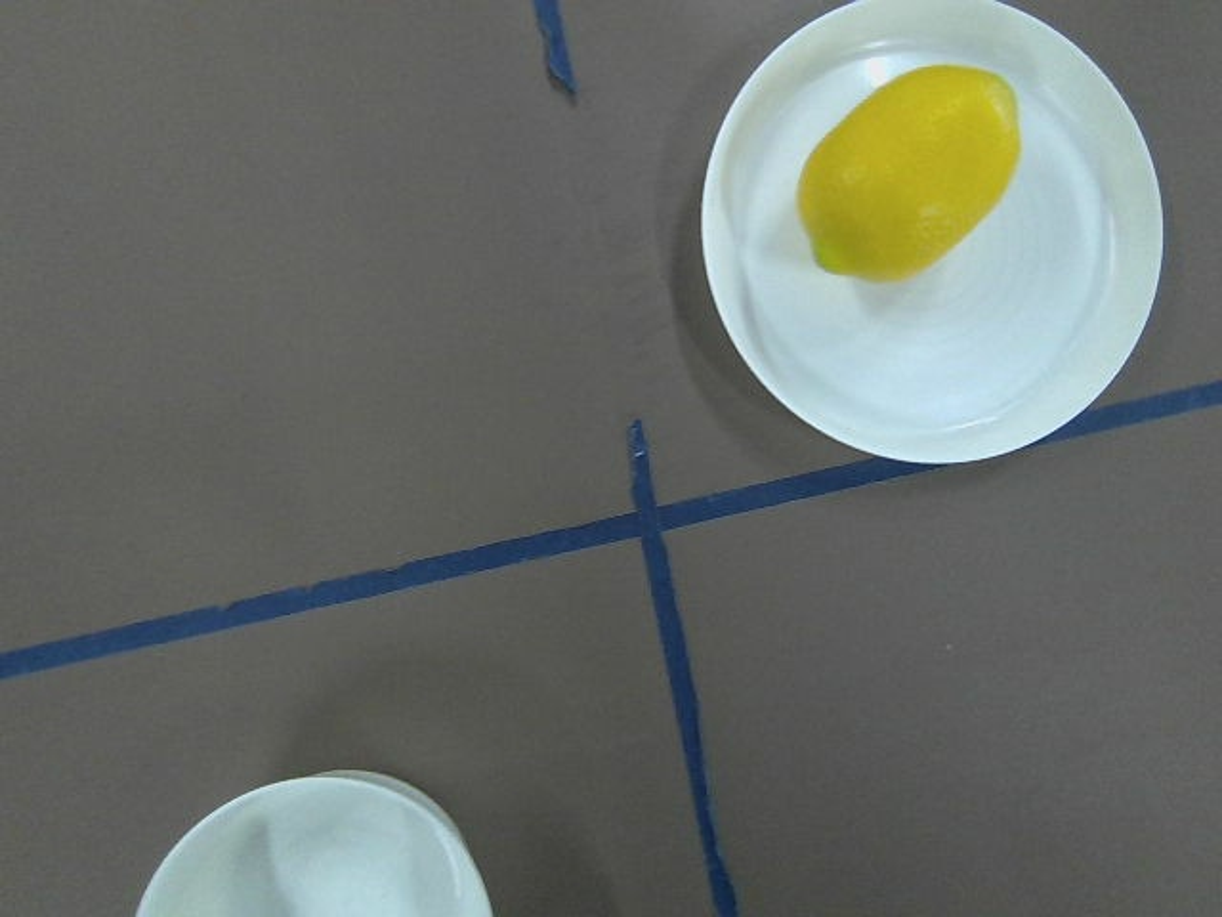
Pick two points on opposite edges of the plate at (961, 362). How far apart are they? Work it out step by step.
Real size ≈ 20.0 cm
Edges: (703, 231), (1161, 231)
Size in the image = 1161 − 703 = 458 px
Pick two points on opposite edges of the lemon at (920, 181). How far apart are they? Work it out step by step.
Real size ≈ 6.5 cm
Edges: (856, 110), (966, 231)
Size in the image = √((966 − 856)² + (231 − 110)²) = 164 px
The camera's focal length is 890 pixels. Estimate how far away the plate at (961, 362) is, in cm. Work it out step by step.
Distance from the camera = focal length × real size / size in the image = 890 × 20.0 / 458 = 38.9 cm
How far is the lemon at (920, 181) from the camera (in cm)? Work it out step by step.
Distance from the camera = focal length × real size / size in the image = 890 × 6.5 / 164 = 35.3 cm
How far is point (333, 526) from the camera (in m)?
0.362
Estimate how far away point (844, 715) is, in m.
0.372
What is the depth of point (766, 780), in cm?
36.8
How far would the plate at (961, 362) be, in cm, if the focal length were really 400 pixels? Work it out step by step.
Distance from the camera = focal length × real size / size in the image = 400 × 20.0 / 458 = 17.5 cm
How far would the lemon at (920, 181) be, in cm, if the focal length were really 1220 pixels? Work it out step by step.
Distance from the camera = focal length × real size / size in the image = 1220 × 6.5 / 164 = 48.4 cm
